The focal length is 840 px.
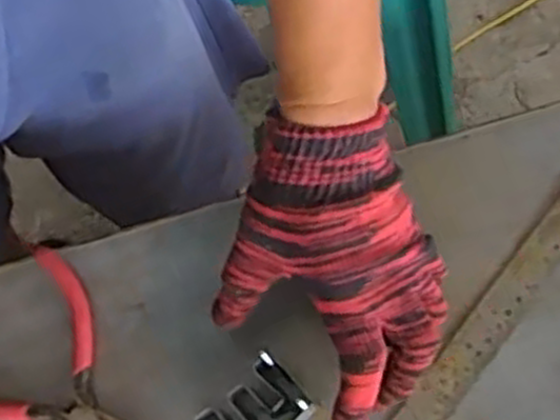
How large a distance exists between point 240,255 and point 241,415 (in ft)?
0.313

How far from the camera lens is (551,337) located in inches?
18.54

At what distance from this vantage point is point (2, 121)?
0.545 meters

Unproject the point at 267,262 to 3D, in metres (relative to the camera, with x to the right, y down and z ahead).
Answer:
(-0.006, 0.028, 0.441)

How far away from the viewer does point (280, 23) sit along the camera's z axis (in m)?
0.406

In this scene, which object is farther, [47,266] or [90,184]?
[90,184]

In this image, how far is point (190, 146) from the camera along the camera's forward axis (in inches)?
26.65

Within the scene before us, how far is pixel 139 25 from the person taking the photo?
1.812ft

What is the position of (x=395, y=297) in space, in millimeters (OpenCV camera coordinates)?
(60, 45, 431)

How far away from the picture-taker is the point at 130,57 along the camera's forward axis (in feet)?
1.824

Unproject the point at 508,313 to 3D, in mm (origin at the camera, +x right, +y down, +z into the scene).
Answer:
(133, 60, 475)

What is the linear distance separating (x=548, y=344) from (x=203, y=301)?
0.205m

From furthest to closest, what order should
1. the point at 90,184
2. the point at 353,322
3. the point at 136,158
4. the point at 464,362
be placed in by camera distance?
the point at 90,184 > the point at 136,158 > the point at 464,362 > the point at 353,322

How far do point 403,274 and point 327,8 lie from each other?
142 mm

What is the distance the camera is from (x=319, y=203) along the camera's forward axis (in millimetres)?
418

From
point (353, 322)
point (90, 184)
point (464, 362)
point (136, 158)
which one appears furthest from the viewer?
point (90, 184)

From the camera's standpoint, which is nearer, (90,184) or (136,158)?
(136,158)

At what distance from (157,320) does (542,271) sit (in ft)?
0.758

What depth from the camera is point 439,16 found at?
807mm

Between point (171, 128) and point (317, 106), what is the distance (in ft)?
0.785

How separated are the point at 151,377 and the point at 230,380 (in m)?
0.046

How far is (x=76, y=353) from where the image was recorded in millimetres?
497
